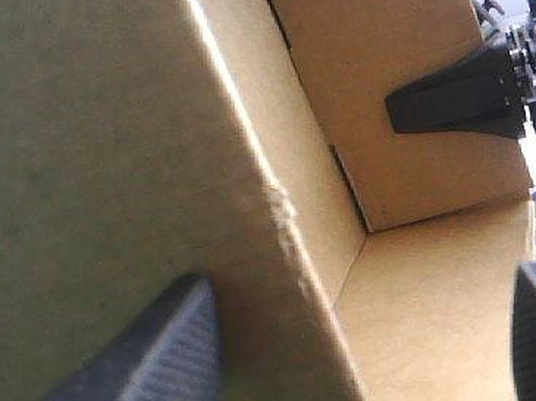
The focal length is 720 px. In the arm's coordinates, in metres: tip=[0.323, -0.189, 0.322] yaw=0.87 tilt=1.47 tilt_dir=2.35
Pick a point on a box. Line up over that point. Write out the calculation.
Box: pixel (364, 6)
Spot straight below the gripper: (343, 343)
Error right in the image ≈ 0.021 m
Error up in the image ≈ 0.239 m
Image right, in the arm's axes = (cos(yaw), sin(yaw)) = (cos(0.87), sin(0.87)) = (0.645, 0.764)
Image up, in the arm's axes = (-sin(yaw), cos(yaw)) = (-0.764, 0.645)
Move = error right * image right + error up * image up = 0.021 * (0.645, 0.764) + 0.239 * (-0.764, 0.645) = (-0.169, 0.170) m
New position = tip + move = (0.323, -0.189) + (-0.169, 0.170) = (0.154, -0.019) m
Distance to move = sqrt((-0.169)^2 + 0.170^2) = 0.240 m
Already lined up (within 0.02 m)? 0.240 >= 0.02, so no
